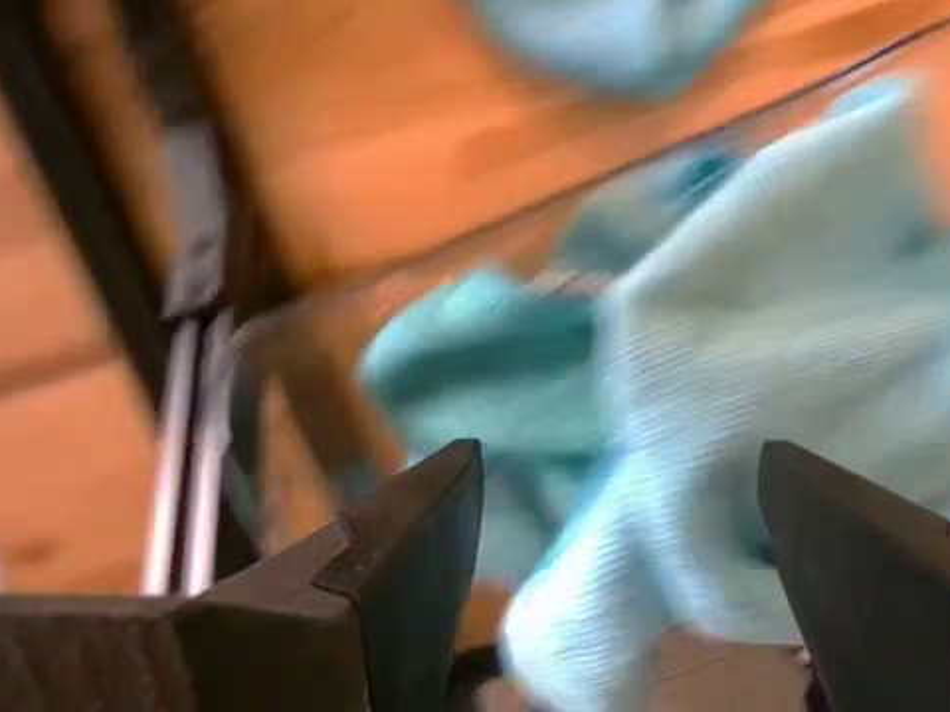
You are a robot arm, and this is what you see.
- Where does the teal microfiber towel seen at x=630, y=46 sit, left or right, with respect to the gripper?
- right
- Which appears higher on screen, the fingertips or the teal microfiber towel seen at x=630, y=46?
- In the frame, the teal microfiber towel seen at x=630, y=46 appears higher than the fingertips.
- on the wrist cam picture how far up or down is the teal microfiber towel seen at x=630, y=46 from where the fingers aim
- Move 3.4 inches up.
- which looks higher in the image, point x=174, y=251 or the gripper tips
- Point x=174, y=251 is higher in the image.
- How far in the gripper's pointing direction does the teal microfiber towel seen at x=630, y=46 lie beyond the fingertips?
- Around 6.7 inches forward.
